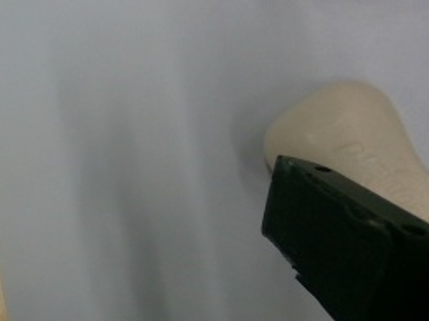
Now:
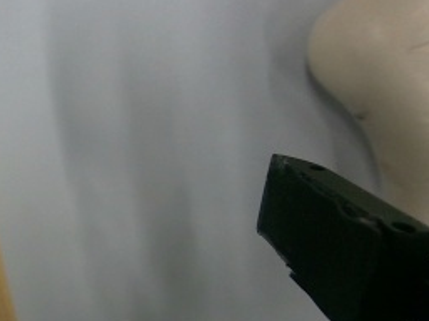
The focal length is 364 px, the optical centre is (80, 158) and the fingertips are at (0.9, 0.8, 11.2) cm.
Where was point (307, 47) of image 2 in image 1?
[264, 148]
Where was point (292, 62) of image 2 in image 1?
[255, 160]
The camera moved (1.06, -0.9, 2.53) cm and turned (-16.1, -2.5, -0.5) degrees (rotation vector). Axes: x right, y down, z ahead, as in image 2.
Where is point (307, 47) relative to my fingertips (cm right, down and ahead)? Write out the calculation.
Same point in image 1: (264, 148)
Lens distortion: small, but the shift is too small to rely on once the turn is undone
Estimated depth ≈ 12.0 cm
Right of the camera = (x − centre x) × depth / focal length = (307 − 80) × 12.0 / 364 = 7.5 cm
Down from the camera = (y − centre y) × depth / focal length = (47 − 158) × 12.0 / 364 = -3.7 cm
Offset = (right, down, depth) − fingertips = (7.5, -3.7, 12.0) − (0.9, 0.8, 11.2) = (6.6, -4.5, 0.8) cm
Would closing now pinch that exact spot? no
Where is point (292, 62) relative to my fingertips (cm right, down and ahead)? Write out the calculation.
Same point in image 1: (255, 160)
Lens distortion: small
With the camera's turn undone = (255, 160) rotated by (16.1, 2.5, 0.5) degrees = (283, 56)
Shift in x = 283 − 292 = -9 px, too small to triangulate
Estimated depth ≈ 13.3 cm
Right of the camera ≈ 7.9 cm
Down from the camera ≈ -3.5 cm
Offset = (right, down, depth) − fingertips = (7.9, -3.5, 13.3) − (0.9, 0.8, 11.2) = (7.0, -4.3, 2.1) cm
Would closing now pinch that exact spot? no
